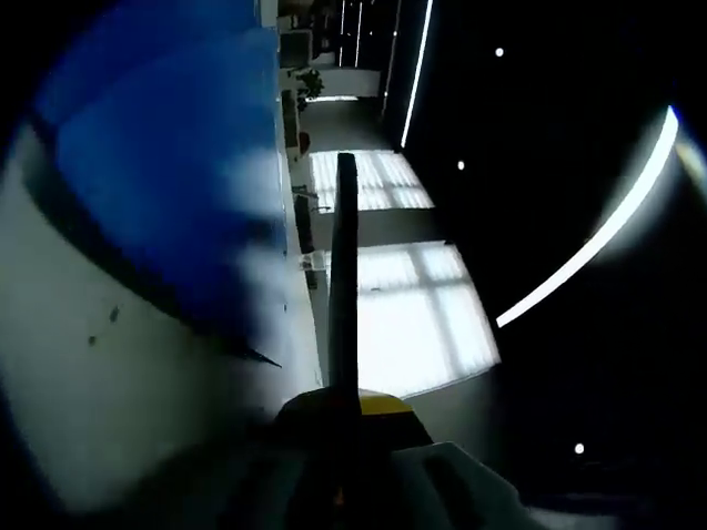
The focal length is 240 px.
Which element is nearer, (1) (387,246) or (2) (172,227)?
(2) (172,227)

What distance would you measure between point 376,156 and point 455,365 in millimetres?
4161

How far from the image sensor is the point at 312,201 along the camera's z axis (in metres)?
3.52

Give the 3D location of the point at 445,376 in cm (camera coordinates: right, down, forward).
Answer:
(94.0, 111.3, 204.8)

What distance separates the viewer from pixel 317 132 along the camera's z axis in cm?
524.0

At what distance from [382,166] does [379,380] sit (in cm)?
381.3

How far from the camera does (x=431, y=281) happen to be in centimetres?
274.3

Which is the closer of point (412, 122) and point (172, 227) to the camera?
point (172, 227)

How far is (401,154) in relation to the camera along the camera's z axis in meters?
4.72

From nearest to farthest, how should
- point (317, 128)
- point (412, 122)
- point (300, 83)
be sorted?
point (300, 83) < point (412, 122) < point (317, 128)

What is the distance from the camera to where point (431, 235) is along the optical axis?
3.22 m

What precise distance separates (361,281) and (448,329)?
114.7 centimetres

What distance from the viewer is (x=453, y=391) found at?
194.2 cm

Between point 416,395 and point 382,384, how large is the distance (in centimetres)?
36.0

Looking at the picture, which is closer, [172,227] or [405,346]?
[172,227]

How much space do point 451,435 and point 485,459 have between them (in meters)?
0.57

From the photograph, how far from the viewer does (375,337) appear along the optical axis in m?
2.29

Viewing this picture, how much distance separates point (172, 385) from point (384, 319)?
8.047 ft

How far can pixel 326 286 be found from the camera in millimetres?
2636

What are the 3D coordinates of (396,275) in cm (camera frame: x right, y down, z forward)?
(51.7, 12.4, 277.2)

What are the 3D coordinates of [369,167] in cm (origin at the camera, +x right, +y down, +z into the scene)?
(30.1, -187.6, 424.8)

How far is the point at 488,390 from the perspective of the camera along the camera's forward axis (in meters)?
1.93

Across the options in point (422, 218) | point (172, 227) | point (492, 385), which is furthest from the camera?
point (422, 218)
